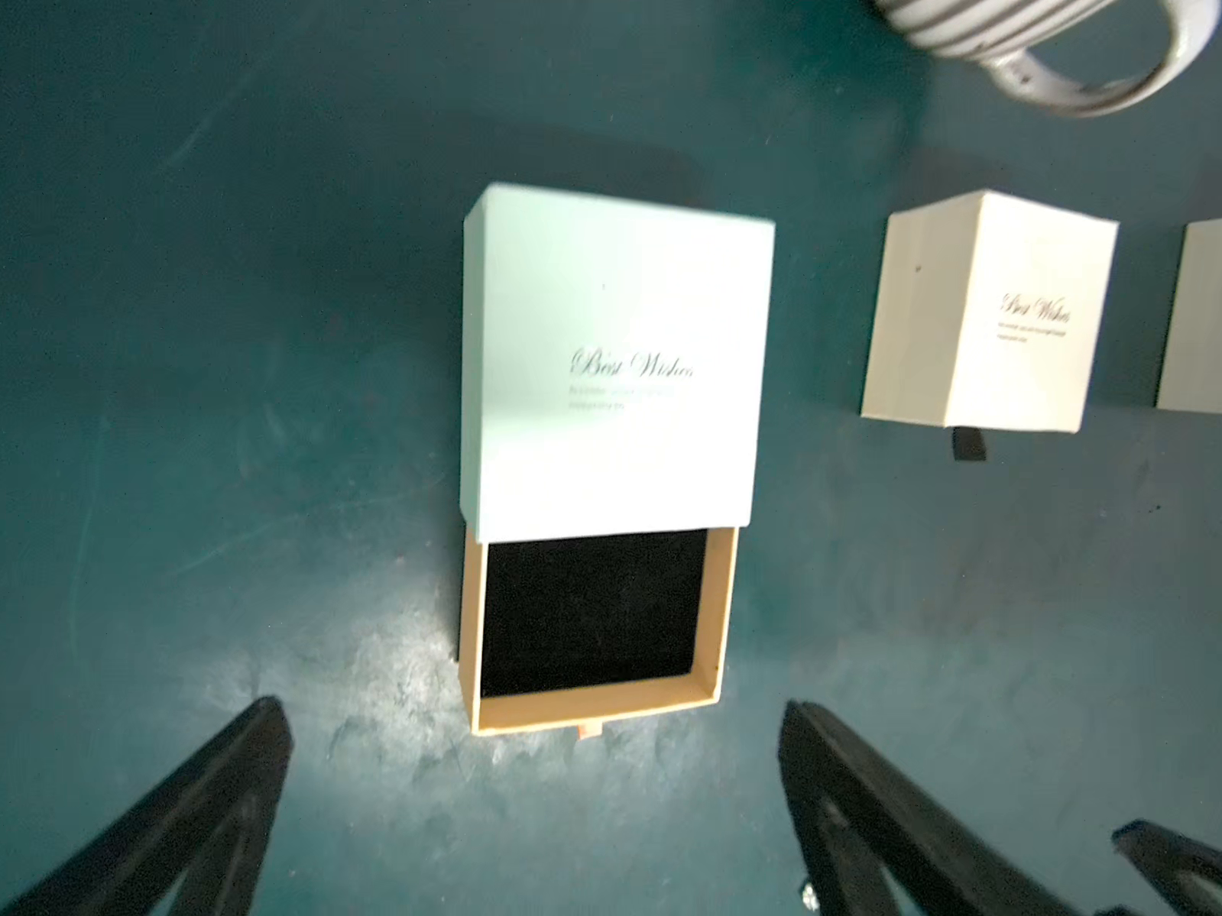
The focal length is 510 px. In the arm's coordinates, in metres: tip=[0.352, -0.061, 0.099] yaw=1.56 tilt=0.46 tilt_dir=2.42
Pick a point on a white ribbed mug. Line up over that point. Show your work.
White ribbed mug: at (995, 40)
Spot straight below the gripper: (475, 596)
Gap right in the image ≈ 0.176 m
Gap up in the image ≈ 0.168 m
Image right, in the arm's axes = (cos(yaw), sin(yaw)) = (cos(1.56), sin(1.56)) = (0.011, 1.000)
Image up, in the arm's axes = (-sin(yaw), cos(yaw)) = (-1.000, 0.011)
Move = gap right × image right + gap up × image up = 0.176 × (0.011, 1.000) + 0.168 × (-1.000, 0.011) = (-0.166, 0.178) m
Target = tip + move = (0.352, -0.061) + (-0.166, 0.178) = (0.186, 0.117) m
Distance to move = √((-0.166)² + 0.178²) = 0.243 m
Lined up before moving (within 0.02 m)? 0.243 ≥ 0.02, so no
